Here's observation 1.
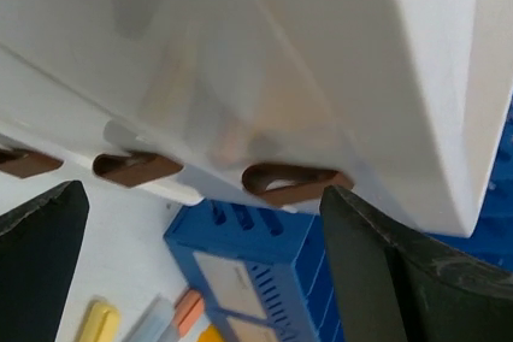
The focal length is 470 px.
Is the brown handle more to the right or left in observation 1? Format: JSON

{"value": "left"}

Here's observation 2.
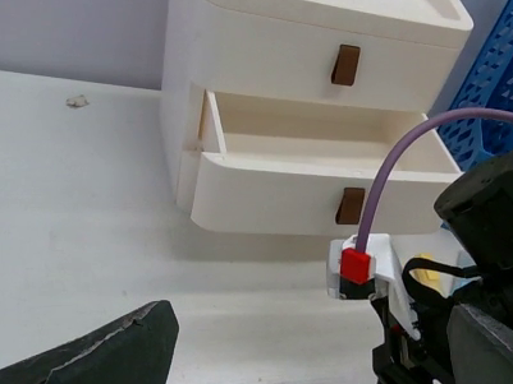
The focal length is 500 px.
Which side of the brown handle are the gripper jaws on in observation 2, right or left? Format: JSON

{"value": "left"}

